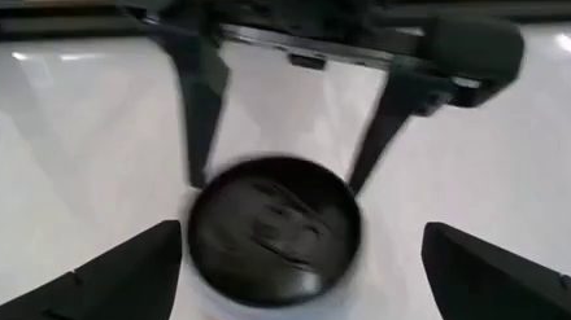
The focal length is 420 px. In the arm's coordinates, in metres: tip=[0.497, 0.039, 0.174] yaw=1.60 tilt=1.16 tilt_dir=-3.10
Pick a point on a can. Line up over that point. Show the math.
Can: at (274, 223)
Going straight down, the gripper lands at: (306, 262)
Offset right in the image ≈ -0.009 m
Offset up in the image ≈ 0.012 m
Image right, in the arm's axes = (cos(yaw), sin(yaw)) = (cos(1.60), sin(1.60)) = (-0.029, 1.000)
Image up, in the arm's axes = (-sin(yaw), cos(yaw)) = (-1.000, -0.029)
Move = offset right · image right + offset up · image up = -0.009 · (-0.029, 1.000) + 0.012 · (-1.000, -0.029) = (-0.012, -0.009) m
Goal = tip + move = (0.497, 0.039) + (-0.012, -0.009) = (0.485, 0.030) m
Distance to move = √((-0.012)² + (-0.009)²) = 0.015 m
Already lined up (within 0.02 m)? 0.015 < 0.02, so yes
